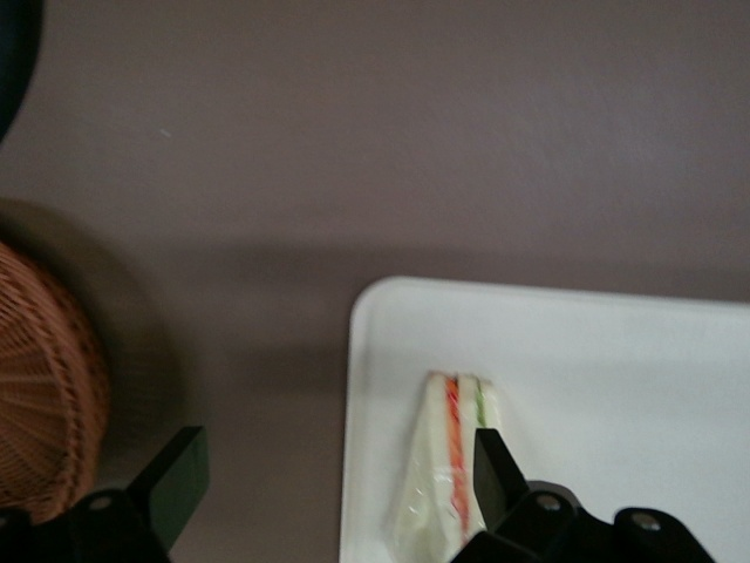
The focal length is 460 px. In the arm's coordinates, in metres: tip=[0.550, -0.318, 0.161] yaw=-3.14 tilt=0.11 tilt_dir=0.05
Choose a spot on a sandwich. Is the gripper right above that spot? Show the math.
Sandwich: pixel (451, 463)
Spot straight below the gripper: (384, 325)
Gap right in the picture ≈ 0.047 m
Gap up in the picture ≈ -0.091 m
Picture right, in the arm's axes = (cos(yaw), sin(yaw)) = (cos(-3.14), sin(-3.14)) = (-1.000, -0.002)
Picture up, in the arm's axes = (-sin(yaw), cos(yaw)) = (0.002, -1.000)
Move = gap right × picture right + gap up × picture up = 0.047 × (-1.000, -0.002) + (-0.091) × (0.002, -1.000) = (-0.047, 0.091) m
New position = tip + move = (0.550, -0.318) + (-0.047, 0.091) = (0.503, -0.227) m
Length of the move = √((-0.047)² + 0.091²) = 0.102 m
Lined up (within 0.02 m)? 0.102 ≥ 0.02, so no
